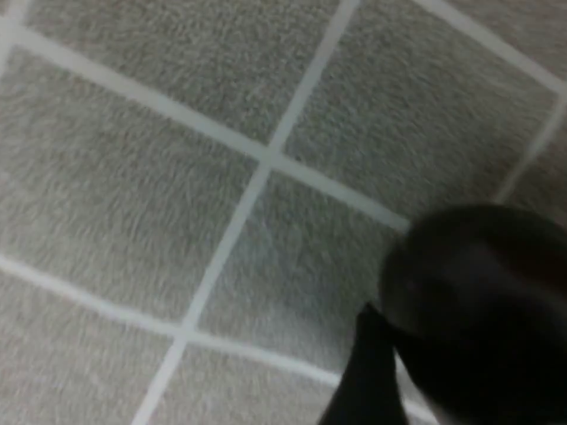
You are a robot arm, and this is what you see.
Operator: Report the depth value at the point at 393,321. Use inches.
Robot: It's 4.1 in away.
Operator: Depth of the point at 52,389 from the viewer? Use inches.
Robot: Its depth is about 4.4 in.
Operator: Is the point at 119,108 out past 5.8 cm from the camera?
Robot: yes
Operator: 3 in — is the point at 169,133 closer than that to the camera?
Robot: no
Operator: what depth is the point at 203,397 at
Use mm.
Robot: Looks like 116 mm.
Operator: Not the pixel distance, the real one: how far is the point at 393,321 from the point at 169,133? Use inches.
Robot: About 2.2 in apart.
